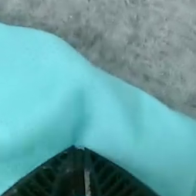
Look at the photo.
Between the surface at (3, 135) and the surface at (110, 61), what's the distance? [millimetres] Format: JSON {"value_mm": 47}
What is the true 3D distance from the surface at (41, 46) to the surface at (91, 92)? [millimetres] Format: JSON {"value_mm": 23}
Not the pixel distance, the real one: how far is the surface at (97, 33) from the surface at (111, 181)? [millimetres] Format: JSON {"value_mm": 53}
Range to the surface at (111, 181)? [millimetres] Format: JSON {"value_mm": 112}
